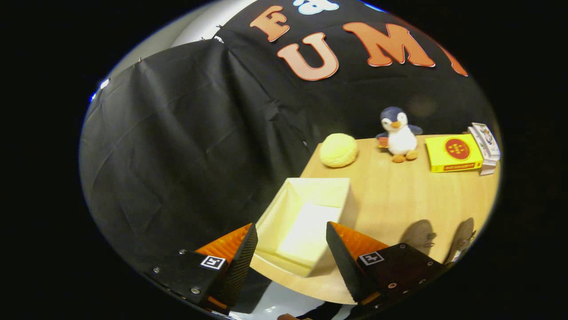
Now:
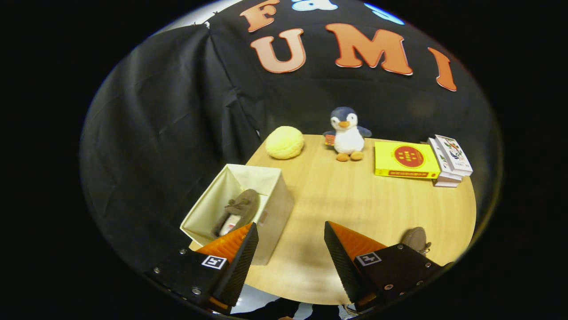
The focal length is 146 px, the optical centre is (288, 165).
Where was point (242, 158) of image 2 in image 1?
[293, 171]
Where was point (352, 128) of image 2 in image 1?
[404, 128]
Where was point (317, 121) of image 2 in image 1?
[363, 124]
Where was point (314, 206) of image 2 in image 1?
[378, 211]
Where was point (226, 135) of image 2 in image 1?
[274, 149]
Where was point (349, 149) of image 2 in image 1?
[404, 149]
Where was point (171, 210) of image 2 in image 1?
[224, 226]
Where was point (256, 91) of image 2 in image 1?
[296, 102]
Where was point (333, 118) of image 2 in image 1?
[384, 120]
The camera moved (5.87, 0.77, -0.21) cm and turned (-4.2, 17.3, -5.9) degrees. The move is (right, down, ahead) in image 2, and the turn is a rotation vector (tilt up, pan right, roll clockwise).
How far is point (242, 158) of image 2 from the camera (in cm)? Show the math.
Same point in image 1: (293, 171)
Lens distortion: small
With the camera's turn undone = (293, 171) rotated by (4.2, -17.3, 5.9) degrees = (248, 158)
Parallax in x = 248 - 242 = 6 px, too small to triangulate
Estimated depth ≈ 118.6 cm
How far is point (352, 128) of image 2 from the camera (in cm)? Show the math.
Same point in image 1: (404, 128)
Lens distortion: too large to triangulate
Estimated depth ≈ 48.4 cm
